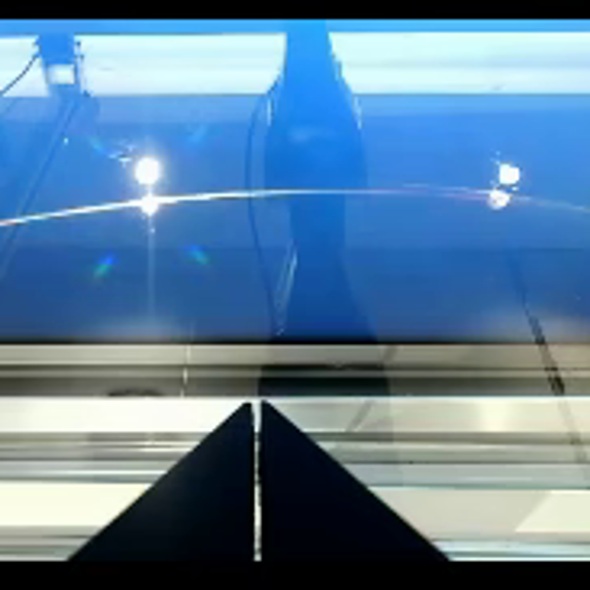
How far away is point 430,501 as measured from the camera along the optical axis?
412 mm

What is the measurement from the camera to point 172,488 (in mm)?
118

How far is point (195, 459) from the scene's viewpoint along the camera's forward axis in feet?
0.430

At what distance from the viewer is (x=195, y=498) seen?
0.115 m

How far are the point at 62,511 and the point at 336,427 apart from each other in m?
0.154

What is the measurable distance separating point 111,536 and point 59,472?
0.301 metres

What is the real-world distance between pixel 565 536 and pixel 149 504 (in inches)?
15.04

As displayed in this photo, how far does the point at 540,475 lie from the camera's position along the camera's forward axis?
1.328 ft

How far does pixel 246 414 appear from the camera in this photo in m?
0.158

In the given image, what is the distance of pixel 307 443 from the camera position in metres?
0.141

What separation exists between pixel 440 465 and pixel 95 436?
0.595ft

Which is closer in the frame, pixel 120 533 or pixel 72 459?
pixel 120 533

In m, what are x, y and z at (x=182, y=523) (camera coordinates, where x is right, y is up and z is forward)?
(-0.016, -0.034, 0.106)

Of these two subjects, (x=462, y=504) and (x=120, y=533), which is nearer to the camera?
(x=120, y=533)

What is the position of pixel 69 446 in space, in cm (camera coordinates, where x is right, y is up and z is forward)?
(-11.6, -7.8, 37.0)

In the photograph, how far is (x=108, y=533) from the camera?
0.102 meters

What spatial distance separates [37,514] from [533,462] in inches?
10.49

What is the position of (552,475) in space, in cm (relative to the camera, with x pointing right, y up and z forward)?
(13.7, -9.7, 40.5)

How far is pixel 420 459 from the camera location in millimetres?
391

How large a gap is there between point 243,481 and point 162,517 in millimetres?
34
